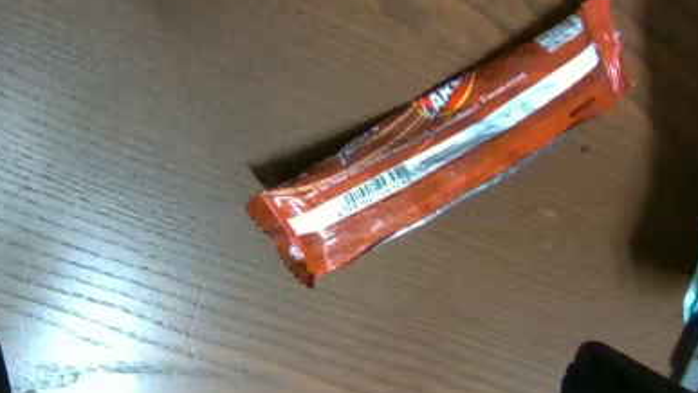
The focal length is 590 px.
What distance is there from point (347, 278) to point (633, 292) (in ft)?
0.561

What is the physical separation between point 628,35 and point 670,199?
0.097 metres

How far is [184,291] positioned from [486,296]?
15.4 cm

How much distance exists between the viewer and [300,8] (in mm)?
230

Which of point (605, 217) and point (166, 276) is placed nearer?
point (166, 276)

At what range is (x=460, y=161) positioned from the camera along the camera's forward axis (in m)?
0.248

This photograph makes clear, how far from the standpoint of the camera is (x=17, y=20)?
198 mm

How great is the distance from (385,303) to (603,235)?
0.123 meters

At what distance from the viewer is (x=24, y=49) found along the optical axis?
20.2 centimetres

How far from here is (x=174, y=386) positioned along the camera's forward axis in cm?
27.5

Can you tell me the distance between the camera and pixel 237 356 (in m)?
0.280

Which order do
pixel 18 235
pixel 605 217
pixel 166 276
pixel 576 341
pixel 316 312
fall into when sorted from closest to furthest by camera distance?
pixel 18 235 → pixel 166 276 → pixel 316 312 → pixel 605 217 → pixel 576 341

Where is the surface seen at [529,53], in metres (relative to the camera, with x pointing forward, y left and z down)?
(0.256, -0.076, -0.061)

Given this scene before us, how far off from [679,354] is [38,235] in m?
0.280

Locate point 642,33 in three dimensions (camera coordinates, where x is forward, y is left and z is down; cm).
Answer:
(28.6, -13.7, -7.7)

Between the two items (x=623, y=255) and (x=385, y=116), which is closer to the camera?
(x=385, y=116)

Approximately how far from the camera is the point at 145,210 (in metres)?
0.240

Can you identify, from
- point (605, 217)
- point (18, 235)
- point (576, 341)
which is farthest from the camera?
point (576, 341)

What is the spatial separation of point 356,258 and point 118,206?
0.103 metres

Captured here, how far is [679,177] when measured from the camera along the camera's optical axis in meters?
0.326

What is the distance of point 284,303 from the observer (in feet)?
0.911

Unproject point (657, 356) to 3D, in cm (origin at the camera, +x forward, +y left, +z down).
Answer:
(37.2, -18.1, 9.4)

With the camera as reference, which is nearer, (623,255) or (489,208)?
(489,208)
